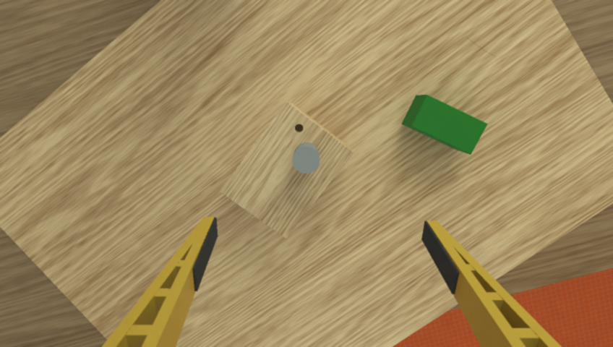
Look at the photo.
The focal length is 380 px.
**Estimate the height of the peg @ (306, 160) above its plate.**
Roughly 1.2 inches.

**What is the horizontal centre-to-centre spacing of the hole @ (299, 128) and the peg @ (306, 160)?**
Roughly 0.9 inches.

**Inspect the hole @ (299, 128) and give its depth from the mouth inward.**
Roughly 0.5 inches.

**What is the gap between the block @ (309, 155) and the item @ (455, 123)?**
Roughly 2.2 inches.

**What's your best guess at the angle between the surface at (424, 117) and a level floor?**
Roughly 0°.

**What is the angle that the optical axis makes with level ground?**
Roughly 79°.

